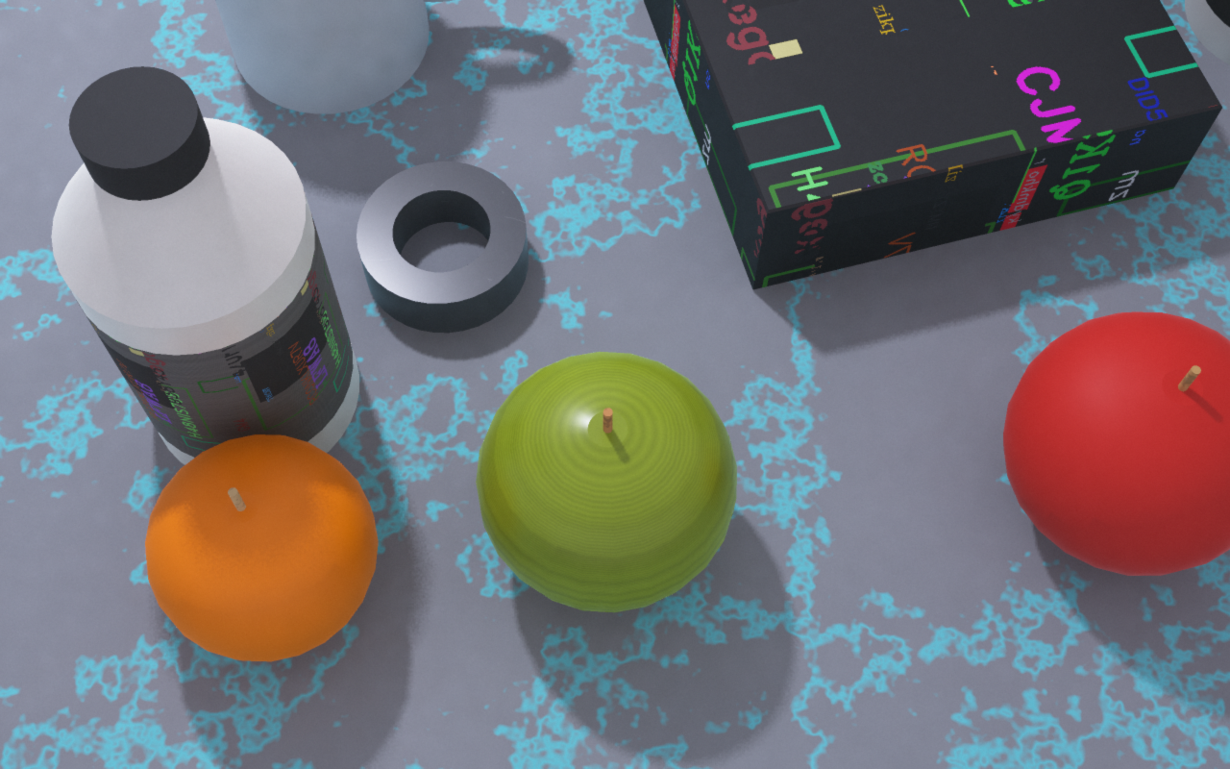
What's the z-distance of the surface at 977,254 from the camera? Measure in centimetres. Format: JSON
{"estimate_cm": 50.0}
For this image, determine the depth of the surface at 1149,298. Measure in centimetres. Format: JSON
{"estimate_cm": 49.2}
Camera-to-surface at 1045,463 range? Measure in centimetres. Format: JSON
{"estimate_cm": 40.9}
